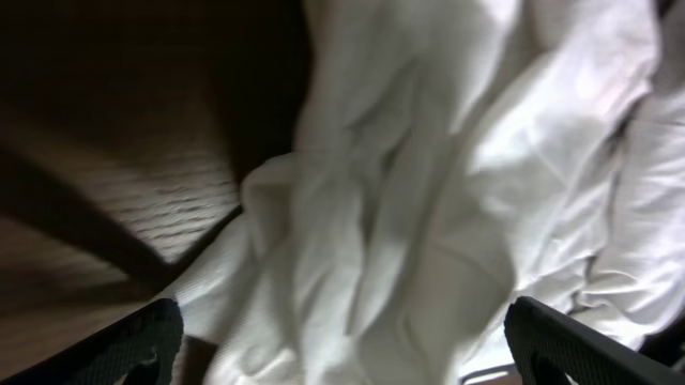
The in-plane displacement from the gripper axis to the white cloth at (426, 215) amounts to 0.023 m right and 0.025 m up.
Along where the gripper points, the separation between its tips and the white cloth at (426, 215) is 0.013 m.
